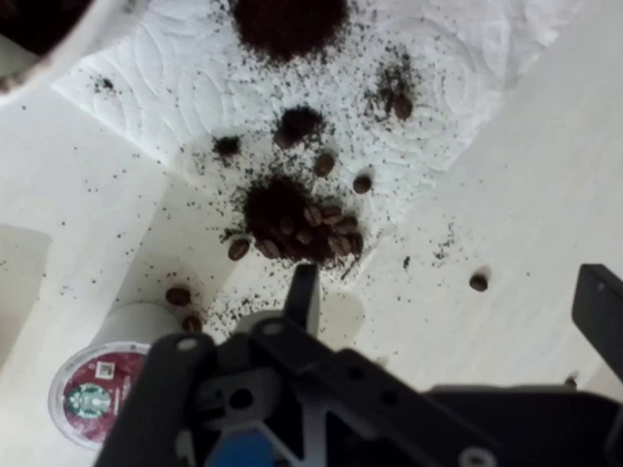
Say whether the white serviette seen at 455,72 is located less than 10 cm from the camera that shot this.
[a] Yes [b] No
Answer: [b]
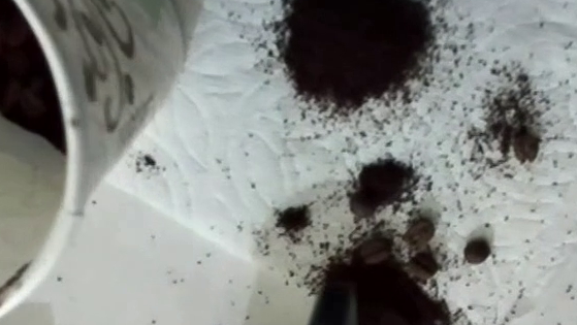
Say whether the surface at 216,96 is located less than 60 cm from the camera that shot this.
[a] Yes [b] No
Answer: [a]
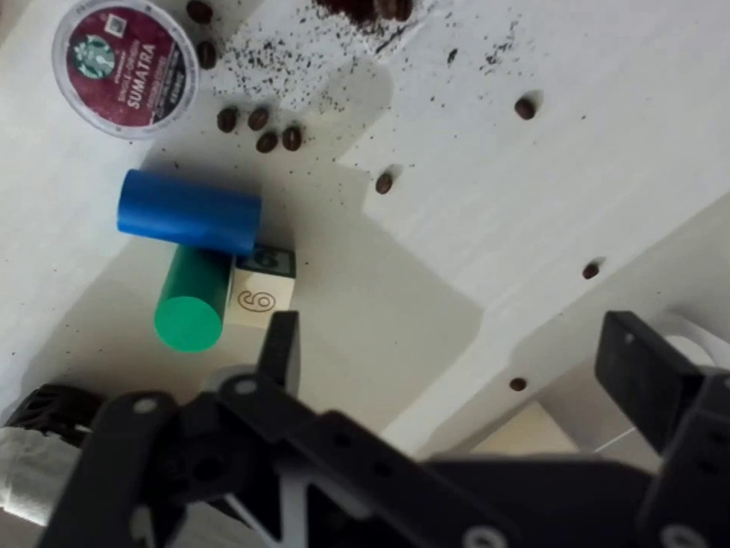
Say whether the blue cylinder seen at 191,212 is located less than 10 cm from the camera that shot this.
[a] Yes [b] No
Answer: [b]
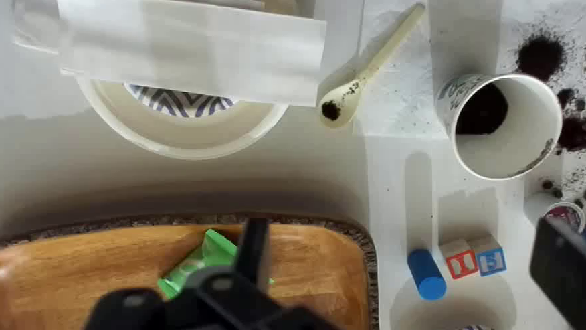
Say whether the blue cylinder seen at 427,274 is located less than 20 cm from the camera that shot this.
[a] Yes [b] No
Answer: [b]
